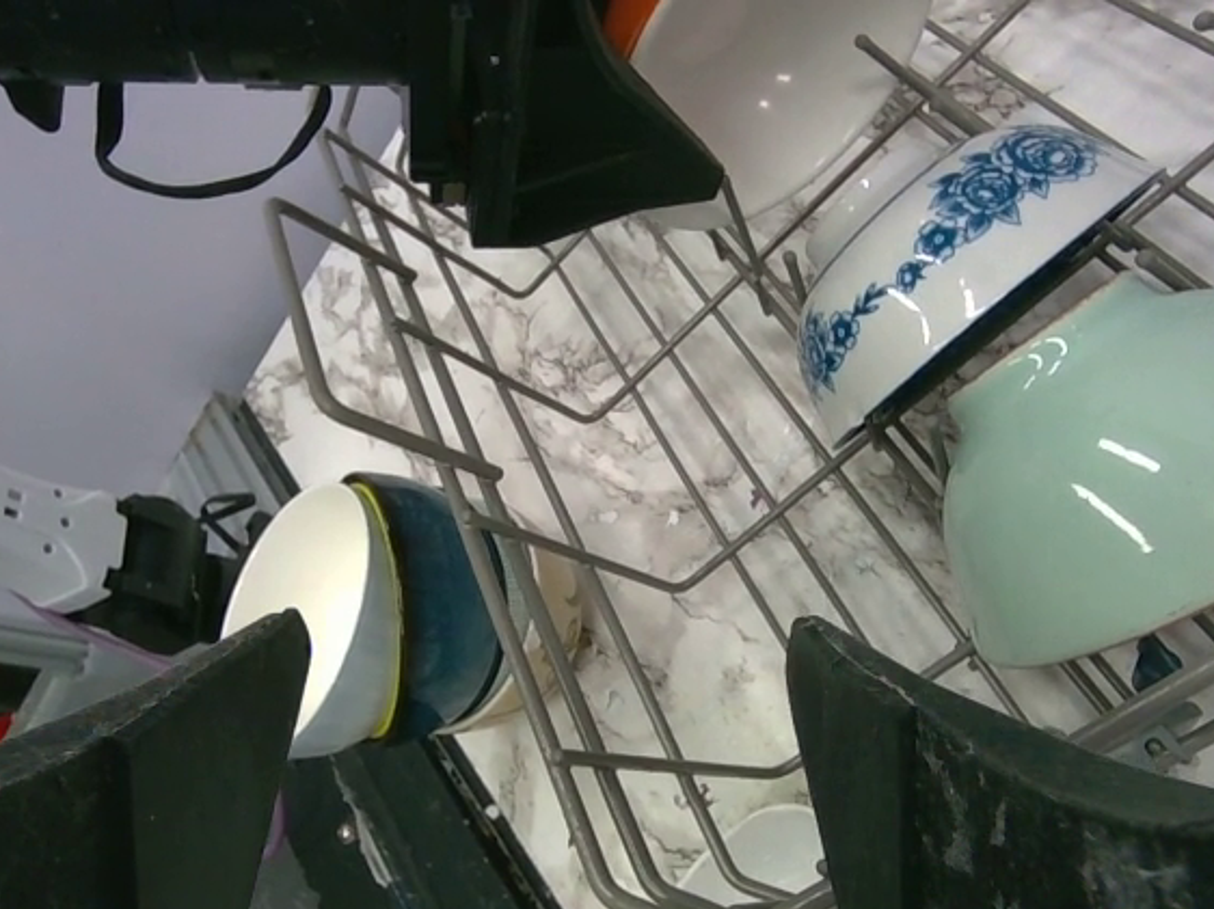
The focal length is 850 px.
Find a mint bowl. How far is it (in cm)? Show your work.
Pixel: (1111, 473)
Edges: (1100, 290), (1100, 648)
Size in the image = 648 - 290 = 358 px
Real size ≈ 8.1 cm
Distance from the camera = focal length * real size / size in the image = 850 * 8.1 / 358 = 19.2 cm
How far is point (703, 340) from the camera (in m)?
0.44
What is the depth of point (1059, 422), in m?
0.19
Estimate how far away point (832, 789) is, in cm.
12.2
